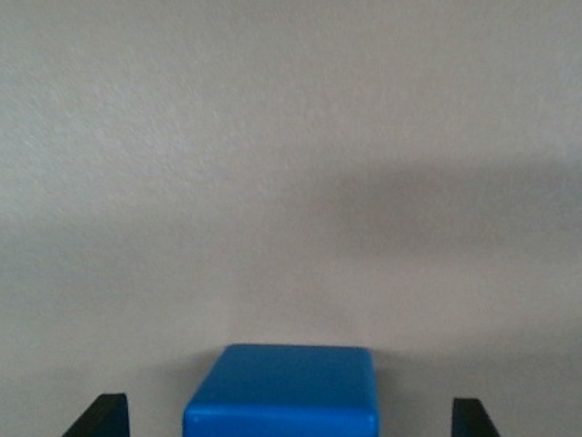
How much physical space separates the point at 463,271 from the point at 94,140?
127 mm

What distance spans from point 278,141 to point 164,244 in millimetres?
50

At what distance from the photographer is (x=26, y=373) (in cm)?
19.3

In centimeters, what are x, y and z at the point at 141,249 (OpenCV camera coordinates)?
(-4.9, 1.0, 18.5)

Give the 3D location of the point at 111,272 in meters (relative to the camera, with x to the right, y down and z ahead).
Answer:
(-0.059, 0.018, 0.187)

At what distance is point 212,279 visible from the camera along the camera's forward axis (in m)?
0.184

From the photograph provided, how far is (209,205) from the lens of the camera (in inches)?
7.14

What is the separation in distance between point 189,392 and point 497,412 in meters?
0.103

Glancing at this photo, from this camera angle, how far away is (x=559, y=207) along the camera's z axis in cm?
17.1

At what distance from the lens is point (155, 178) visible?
7.17 inches

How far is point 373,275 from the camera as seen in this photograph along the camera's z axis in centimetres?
17.8

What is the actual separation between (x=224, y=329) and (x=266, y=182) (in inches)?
1.99

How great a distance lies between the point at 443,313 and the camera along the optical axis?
0.582 ft

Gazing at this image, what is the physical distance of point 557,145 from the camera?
6.65 inches

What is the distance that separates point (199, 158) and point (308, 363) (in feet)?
0.240

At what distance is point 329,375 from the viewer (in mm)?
158

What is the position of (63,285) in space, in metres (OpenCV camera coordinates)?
(-0.075, 0.022, 0.189)

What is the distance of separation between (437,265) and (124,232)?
10.3cm
